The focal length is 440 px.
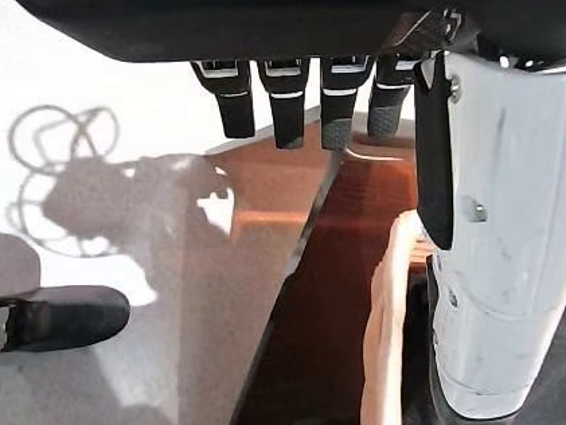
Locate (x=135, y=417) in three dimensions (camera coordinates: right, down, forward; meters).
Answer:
(-0.157, 0.218, 0.497)

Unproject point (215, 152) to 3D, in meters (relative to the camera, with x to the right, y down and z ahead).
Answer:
(-0.087, -0.079, 0.565)

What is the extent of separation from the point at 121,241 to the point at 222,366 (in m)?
0.19

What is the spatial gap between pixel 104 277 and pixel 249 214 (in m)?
0.18

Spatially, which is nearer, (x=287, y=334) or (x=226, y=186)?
(x=287, y=334)

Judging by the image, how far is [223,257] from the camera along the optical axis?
55.6cm

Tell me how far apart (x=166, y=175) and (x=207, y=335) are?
7.81 inches

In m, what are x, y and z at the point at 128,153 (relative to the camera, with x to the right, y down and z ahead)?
(-0.183, -0.071, 0.524)

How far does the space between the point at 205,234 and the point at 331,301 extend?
0.969ft

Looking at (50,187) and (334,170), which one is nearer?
(334,170)

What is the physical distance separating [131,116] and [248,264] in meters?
0.23

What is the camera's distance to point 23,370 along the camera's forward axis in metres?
0.46

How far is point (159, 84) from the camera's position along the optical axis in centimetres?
54.7

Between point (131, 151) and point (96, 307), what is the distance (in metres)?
0.18

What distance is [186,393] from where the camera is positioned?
1.708 ft

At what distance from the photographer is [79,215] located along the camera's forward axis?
497 mm

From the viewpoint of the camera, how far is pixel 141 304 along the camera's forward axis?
0.51 meters

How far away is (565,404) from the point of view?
0.703 ft

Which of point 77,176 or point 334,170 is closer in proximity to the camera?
point 334,170

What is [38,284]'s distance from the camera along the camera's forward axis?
475 mm

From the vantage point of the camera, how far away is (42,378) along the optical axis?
0.47 metres
